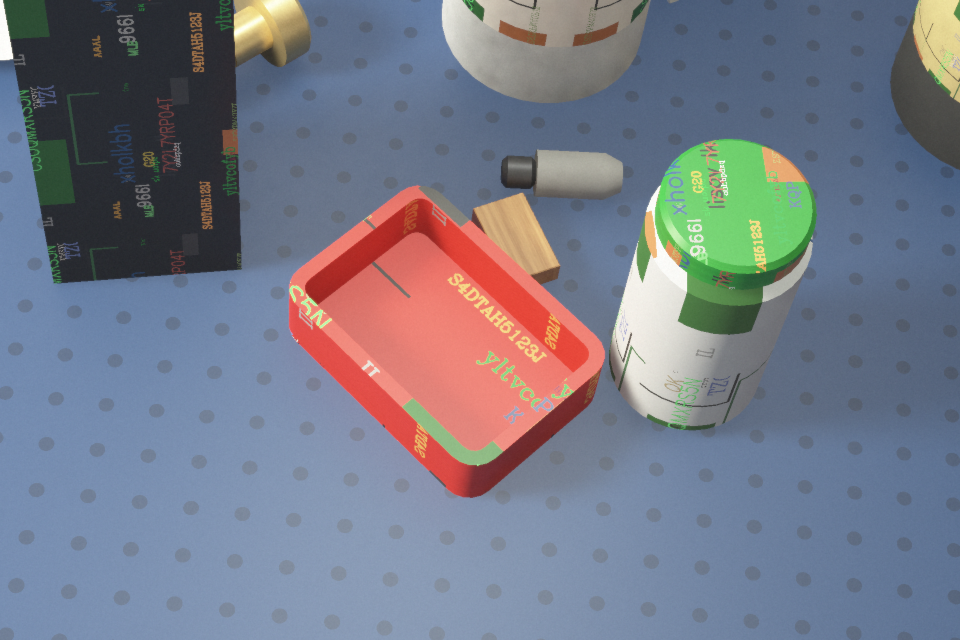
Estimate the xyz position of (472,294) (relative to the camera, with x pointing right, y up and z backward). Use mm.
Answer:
(-3, 10, -876)

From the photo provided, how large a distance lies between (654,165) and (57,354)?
260mm

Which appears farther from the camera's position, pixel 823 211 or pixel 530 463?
pixel 823 211

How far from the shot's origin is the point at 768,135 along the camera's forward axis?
0.930 meters

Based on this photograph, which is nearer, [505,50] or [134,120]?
[134,120]

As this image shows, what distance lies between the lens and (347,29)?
939 millimetres

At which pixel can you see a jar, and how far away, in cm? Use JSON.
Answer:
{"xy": [711, 283], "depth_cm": 75.9}

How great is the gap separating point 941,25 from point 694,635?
0.882 feet

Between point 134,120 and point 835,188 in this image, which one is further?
point 835,188

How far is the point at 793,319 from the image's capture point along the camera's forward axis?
886mm

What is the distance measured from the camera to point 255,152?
0.905 metres

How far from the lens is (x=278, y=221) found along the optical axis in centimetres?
88.9

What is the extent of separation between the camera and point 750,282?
756 mm

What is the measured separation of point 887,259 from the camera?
903mm

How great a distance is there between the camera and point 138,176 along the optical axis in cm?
80.7

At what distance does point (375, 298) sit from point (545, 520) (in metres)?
0.115

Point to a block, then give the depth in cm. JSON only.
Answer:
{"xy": [518, 236], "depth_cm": 88.1}

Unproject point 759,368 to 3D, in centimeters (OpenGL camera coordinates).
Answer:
(10.6, -1.8, -82.5)

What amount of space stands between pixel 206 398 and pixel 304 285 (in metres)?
0.059
